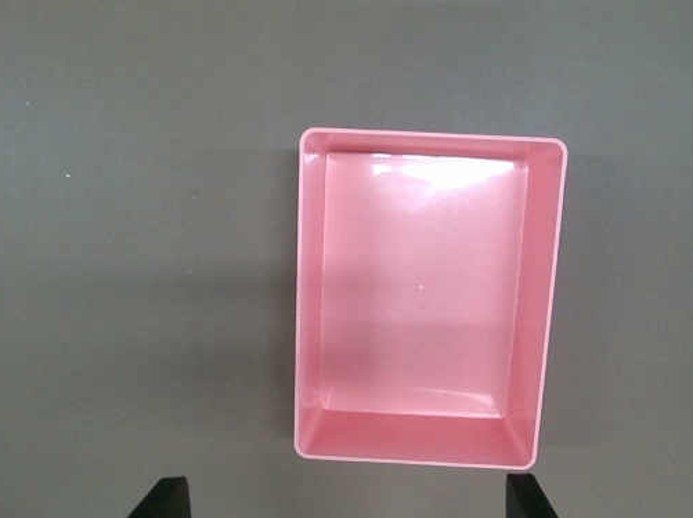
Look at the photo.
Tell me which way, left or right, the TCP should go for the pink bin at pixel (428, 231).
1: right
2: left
1
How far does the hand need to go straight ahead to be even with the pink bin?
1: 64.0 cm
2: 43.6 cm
2
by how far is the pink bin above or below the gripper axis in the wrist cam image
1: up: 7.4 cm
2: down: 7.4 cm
1
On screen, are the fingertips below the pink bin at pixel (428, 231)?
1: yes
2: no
1
